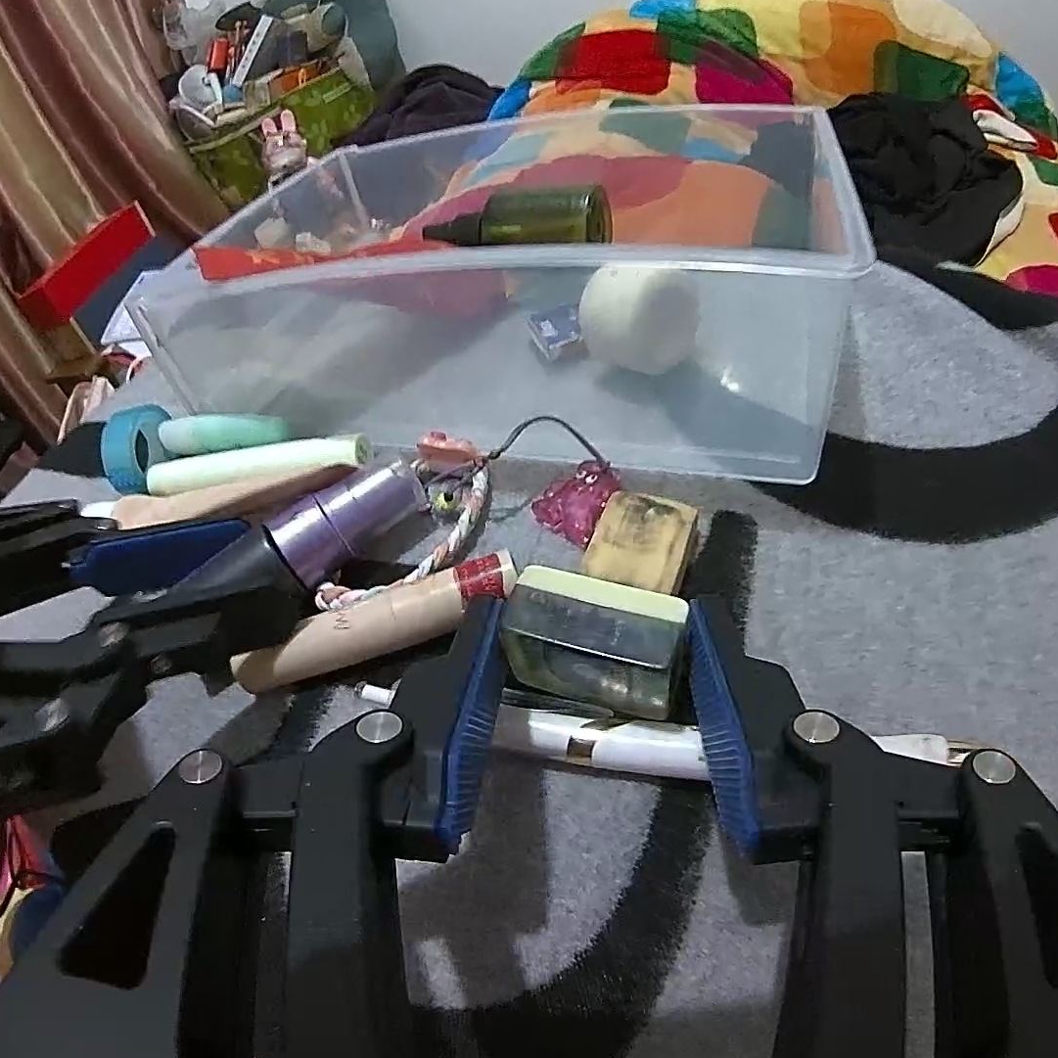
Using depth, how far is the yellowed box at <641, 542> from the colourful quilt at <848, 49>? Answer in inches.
About 32.0 in.
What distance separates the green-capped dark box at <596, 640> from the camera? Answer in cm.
Approximately 11.0 cm.
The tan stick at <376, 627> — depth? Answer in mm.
I'd say 138 mm.
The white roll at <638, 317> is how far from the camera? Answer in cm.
It's about 14.0 cm away.
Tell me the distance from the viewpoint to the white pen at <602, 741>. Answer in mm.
Estimated at 114 mm.
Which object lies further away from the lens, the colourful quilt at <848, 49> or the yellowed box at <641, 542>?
The colourful quilt is further.
